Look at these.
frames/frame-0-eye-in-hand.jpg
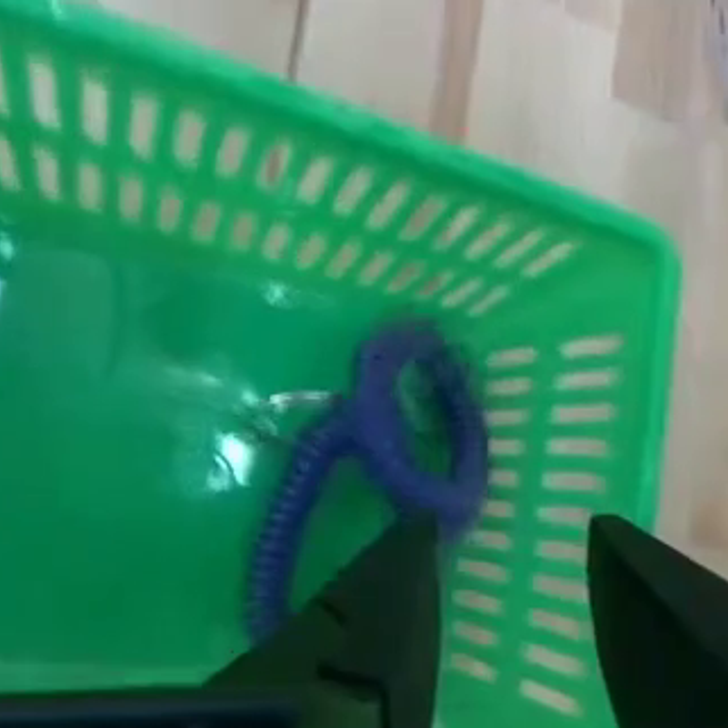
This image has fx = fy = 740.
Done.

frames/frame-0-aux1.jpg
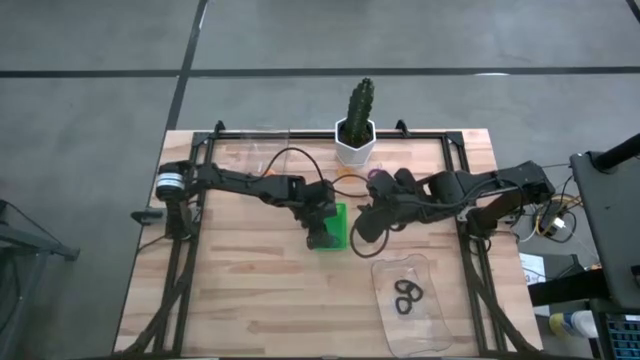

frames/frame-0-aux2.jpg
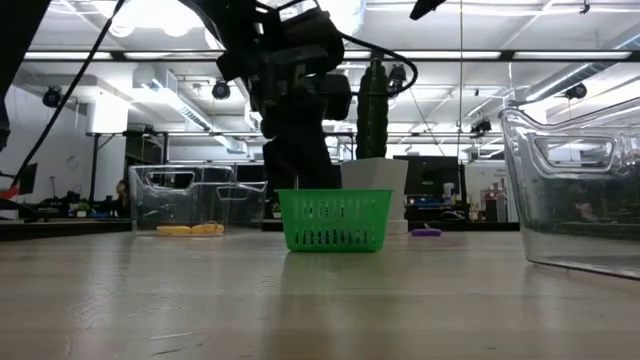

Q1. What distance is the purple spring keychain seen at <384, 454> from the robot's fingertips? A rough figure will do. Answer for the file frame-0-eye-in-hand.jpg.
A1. 6 centimetres

